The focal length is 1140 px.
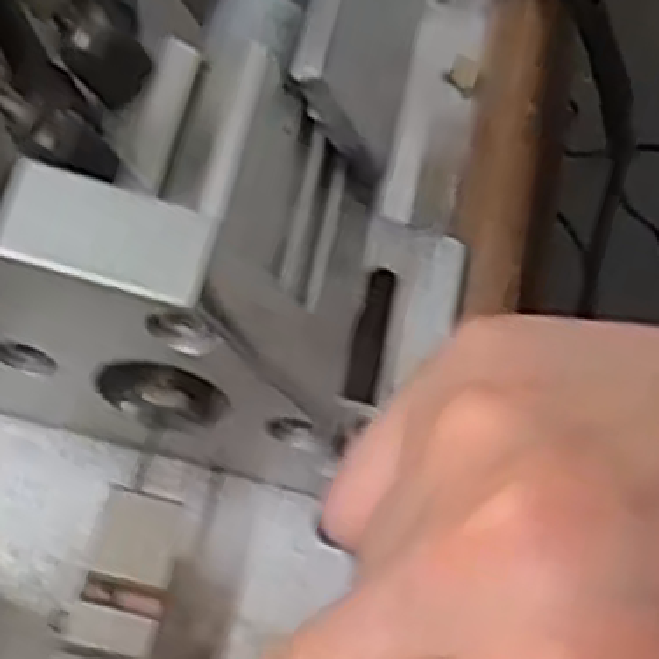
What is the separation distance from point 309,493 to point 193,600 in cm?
3.6

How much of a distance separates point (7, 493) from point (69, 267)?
70 millimetres

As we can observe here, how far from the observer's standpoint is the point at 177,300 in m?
0.203

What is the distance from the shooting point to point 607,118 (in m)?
0.417

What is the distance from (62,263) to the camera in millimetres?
201

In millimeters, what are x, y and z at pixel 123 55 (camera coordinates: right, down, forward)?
(-41, -55, 234)

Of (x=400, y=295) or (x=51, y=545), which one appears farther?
(x=400, y=295)

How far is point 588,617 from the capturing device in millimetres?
136

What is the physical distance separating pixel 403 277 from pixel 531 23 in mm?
109

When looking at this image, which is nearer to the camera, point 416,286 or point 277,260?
point 277,260

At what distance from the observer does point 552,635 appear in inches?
5.31

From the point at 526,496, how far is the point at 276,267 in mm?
100

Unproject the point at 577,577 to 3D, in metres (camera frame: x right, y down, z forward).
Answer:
(0.030, 0.030, 0.137)

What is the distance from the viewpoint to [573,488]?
145 millimetres

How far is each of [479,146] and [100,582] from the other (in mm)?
188

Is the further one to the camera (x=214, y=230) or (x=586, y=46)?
(x=586, y=46)

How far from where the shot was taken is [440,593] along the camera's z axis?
146 mm

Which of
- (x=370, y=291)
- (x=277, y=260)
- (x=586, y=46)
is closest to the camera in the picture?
(x=277, y=260)

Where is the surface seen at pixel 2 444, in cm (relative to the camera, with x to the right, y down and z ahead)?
(-7.2, 2.5, 25.3)

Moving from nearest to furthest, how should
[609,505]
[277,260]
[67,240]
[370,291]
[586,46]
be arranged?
[609,505], [67,240], [277,260], [370,291], [586,46]

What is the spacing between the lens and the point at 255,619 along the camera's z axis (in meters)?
0.248

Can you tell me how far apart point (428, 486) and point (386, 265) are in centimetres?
15.0

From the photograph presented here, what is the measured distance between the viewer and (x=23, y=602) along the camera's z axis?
23.8cm
